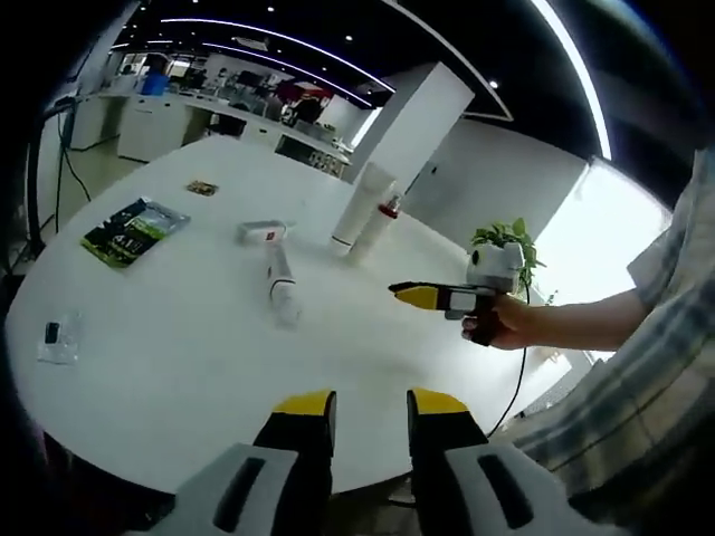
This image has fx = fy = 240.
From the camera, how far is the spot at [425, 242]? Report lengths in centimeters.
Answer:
99.6 centimeters
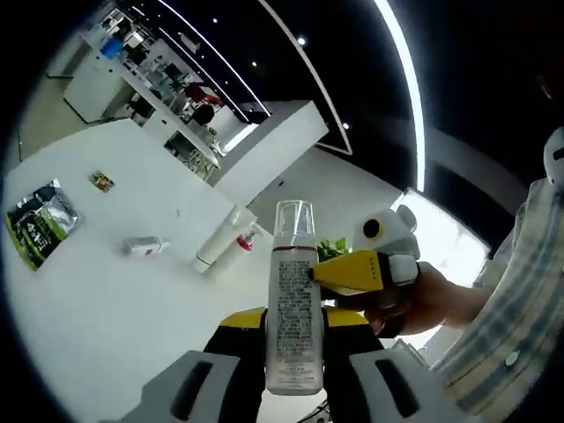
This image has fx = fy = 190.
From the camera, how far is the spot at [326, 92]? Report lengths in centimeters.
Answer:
226.7 centimeters
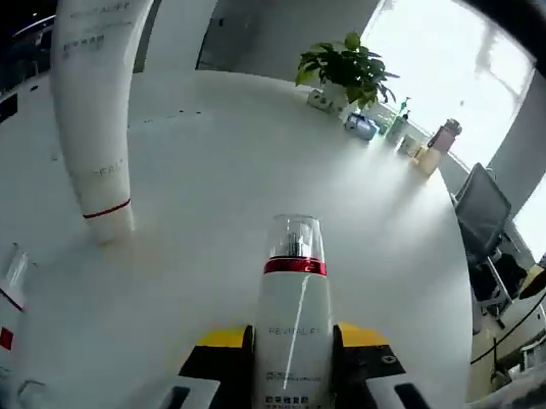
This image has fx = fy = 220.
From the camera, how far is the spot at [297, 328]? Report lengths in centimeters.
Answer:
8.2 centimeters
